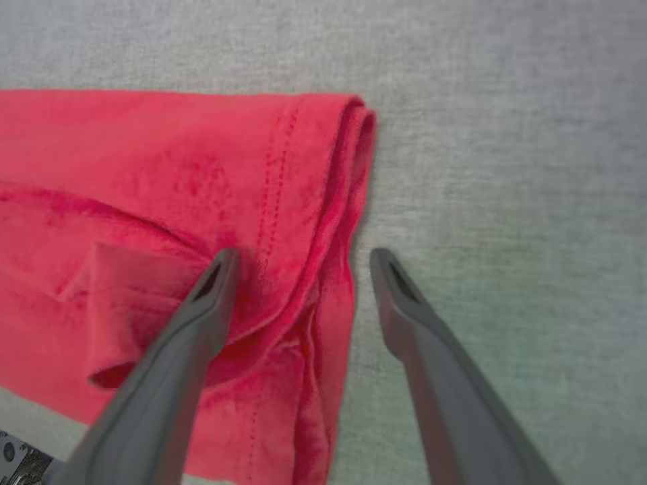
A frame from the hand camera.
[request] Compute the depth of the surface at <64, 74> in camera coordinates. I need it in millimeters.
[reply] It's about 137 mm away.
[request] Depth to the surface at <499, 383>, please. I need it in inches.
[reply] Somewhere near 3.9 in.
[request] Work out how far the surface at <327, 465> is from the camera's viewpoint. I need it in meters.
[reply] Maybe 0.113 m.
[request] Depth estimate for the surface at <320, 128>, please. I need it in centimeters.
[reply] Around 9.9 cm.
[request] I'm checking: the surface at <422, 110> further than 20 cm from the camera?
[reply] no
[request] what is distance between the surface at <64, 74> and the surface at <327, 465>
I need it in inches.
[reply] Straight line: 7.7 in.
